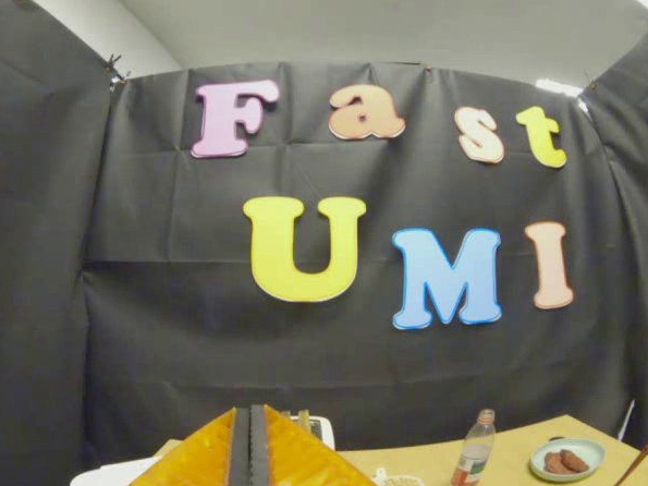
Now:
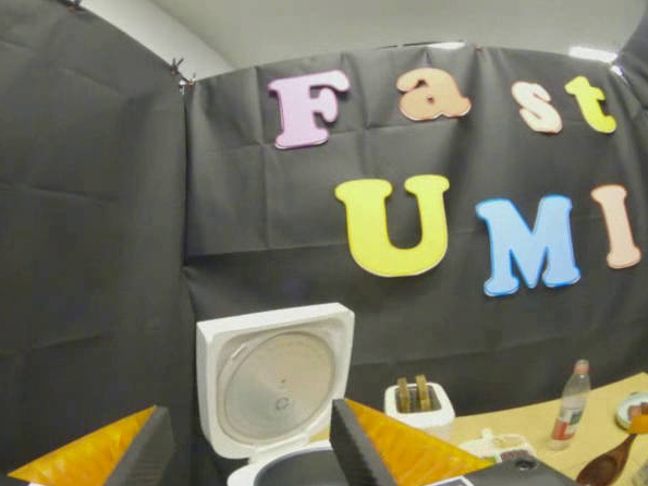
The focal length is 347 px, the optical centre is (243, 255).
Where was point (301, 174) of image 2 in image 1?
[213, 186]
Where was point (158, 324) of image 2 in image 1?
[48, 328]
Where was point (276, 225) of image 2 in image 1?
[177, 236]
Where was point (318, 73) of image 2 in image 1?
[250, 81]
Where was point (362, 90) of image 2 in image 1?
[291, 103]
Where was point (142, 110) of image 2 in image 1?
[63, 105]
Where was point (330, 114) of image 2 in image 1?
[253, 126]
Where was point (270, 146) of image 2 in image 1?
[186, 153]
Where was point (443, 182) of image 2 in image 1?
[360, 206]
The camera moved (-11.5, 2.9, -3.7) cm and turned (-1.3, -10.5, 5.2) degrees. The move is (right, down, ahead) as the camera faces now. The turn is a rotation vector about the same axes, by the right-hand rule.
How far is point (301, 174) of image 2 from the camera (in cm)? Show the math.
In image 1: (213, 186)
Lens distortion: too large to triangulate
Estimated depth ≈ 105.8 cm
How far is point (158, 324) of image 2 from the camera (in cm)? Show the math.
In image 1: (48, 328)
Lens distortion: too large to triangulate
Estimated depth ≈ 101.1 cm
